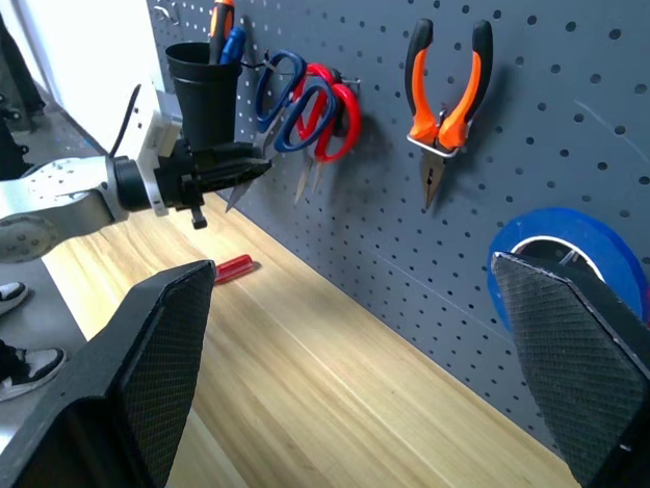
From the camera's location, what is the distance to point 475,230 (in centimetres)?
36.0

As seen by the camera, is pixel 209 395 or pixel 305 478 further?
pixel 209 395

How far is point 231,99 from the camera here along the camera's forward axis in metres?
0.458

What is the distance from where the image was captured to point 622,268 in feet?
0.859

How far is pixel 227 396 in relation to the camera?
16.72 inches

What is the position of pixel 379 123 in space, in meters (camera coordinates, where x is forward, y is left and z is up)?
(0.387, -0.051, 0.114)

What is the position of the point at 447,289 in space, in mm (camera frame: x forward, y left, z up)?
(420, -125, -47)

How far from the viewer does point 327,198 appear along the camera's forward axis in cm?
51.0

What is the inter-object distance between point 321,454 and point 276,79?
1.325 feet

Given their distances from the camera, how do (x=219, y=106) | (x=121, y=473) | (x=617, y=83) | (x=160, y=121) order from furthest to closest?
(x=219, y=106)
(x=160, y=121)
(x=617, y=83)
(x=121, y=473)

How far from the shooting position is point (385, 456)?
14.99 inches

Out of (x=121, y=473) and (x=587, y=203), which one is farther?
(x=587, y=203)

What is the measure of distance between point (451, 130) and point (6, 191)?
0.355 m

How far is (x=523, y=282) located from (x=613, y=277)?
22.7 cm

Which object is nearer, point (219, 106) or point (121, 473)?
point (121, 473)

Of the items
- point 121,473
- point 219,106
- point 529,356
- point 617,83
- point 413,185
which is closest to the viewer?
point 121,473

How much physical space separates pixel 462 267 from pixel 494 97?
0.528ft

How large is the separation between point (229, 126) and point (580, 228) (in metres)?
0.373

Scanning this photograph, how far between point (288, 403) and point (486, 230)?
0.847 ft

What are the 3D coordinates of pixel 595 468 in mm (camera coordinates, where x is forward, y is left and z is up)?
(68, -45, -38)

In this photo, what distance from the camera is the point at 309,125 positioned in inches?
15.45

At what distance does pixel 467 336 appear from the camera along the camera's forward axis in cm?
42.6

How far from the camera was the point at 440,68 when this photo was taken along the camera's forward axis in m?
0.319
